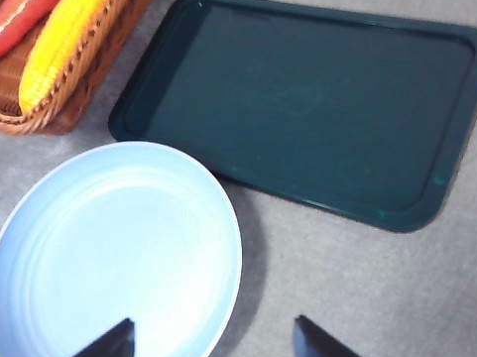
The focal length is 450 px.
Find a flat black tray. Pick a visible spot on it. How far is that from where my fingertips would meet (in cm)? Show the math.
Where the fingertips would meet: at (216, 331), depth ≈ 12.3 cm
Flat black tray: at (304, 106), depth ≈ 33.4 cm
Forward = object depth - fingertip depth = 33.4 - 12.3 = 21.1 cm
Right of the fingertips ≈ 6.7 cm
Down from the fingertips ≈ -11.7 cm
Distance = √(forward² + right² + down²) = √(21.1² + 6.7² + (-11.7)²) = 25.0 cm
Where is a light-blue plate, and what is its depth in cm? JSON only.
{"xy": [111, 270], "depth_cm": 33.7}
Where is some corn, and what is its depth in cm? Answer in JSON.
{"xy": [59, 46], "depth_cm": 35.2}
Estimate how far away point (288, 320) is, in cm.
28.6
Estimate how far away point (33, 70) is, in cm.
35.1
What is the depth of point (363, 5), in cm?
35.2
